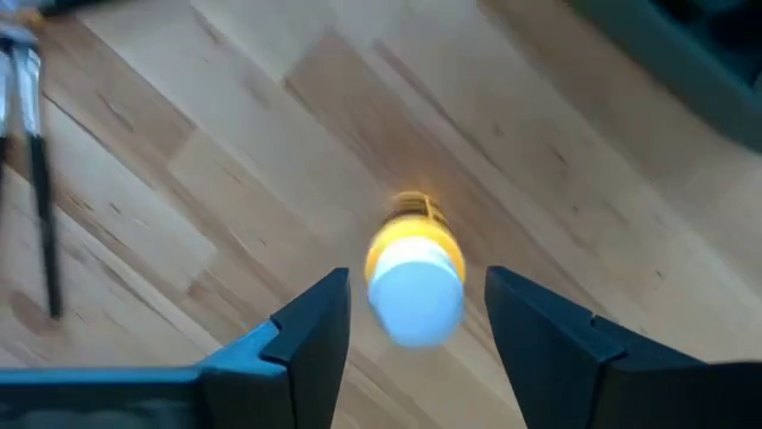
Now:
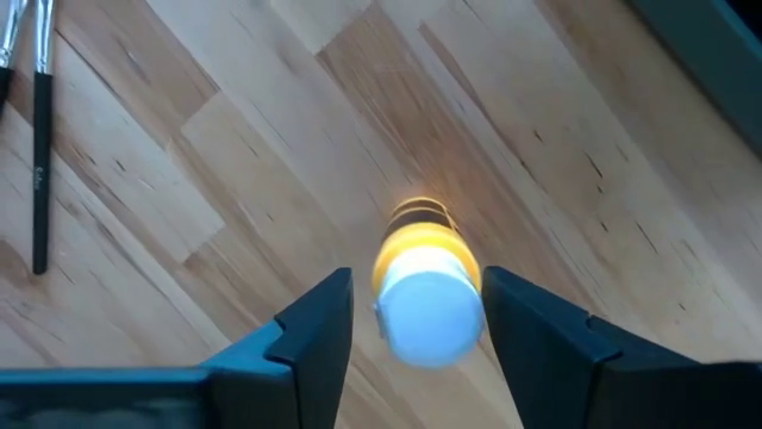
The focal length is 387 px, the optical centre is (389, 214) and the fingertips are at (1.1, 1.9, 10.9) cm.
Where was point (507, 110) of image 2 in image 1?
[467, 111]
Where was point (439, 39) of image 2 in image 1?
[394, 54]
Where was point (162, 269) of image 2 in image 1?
[168, 301]
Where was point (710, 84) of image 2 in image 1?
[651, 65]
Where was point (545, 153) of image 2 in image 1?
[510, 147]
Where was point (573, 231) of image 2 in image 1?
[545, 217]
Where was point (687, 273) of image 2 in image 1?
[661, 242]
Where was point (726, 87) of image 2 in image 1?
[664, 67]
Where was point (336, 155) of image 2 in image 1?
[313, 173]
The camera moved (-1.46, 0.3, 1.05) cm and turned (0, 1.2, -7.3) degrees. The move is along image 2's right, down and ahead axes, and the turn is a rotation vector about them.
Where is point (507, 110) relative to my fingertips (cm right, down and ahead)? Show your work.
Same point in image 1: (467, 111)
Lens distortion: small
Corrected for the turn = (467, 111) rotated by (0, -1.2, 7.3) degrees = (471, 122)
Disparity in x = 471 - 507 = -36 px
Pixels from centre = 471 - 389 = 82 px
Depth = (focal length * move right - pixels from centre * move ahead) / disparity = (387 * (-1.46) - 82 * 1.05) / (-36) = (-565.02 - 86.1) / (-36) = -651.12 / (-36) = 18.1 cm
Right of the camera = (x - centre x) * depth / focal length = (507 - 389) * 18.1 / 387 = 5.5 cm
Down from the camera = (y - centre y) * depth / focal length = (110 - 214) * 18.1 / 387 = -4.9 cm
Offset = (right, down, depth) - fingertips = (5.5, -4.9, 18.1) - (1.1, 1.9, 10.9) = (4.4, -6.8, 7.2) cm
Between the fingers? no
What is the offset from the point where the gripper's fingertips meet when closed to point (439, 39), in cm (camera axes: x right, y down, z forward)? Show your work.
Same point in image 1: (394, 54)
Lens distortion: small
Corrected for the turn = (394, 54) rotated by (0, -1.2, 7.3) degrees = (406, 56)
Disparity in x = 406 - 439 = -33 px
Pixels from centre = 406 - 389 = 17 px
Depth = (focal length * move right - pixels from centre * move ahead) / disparity = (387 * (-1.46) - 17 * 1.05) / (-33) = (-565.02 - 17.85) / (-33) = -582.87 / (-33) = 17.7 cm
Right of the camera = (x - centre x) * depth / focal length = (439 - 389) * 17.7 / 387 = 2.3 cm
Down from the camera = (y - centre y) * depth / focal length = (39 - 214) * 17.7 / 387 = -8.0 cm
Offset = (right, down, depth) - fingertips = (2.3, -8.0, 17.7) - (1.1, 1.9, 10.9) = (1.2, -9.9, 6.8) cm
Between the fingers? no
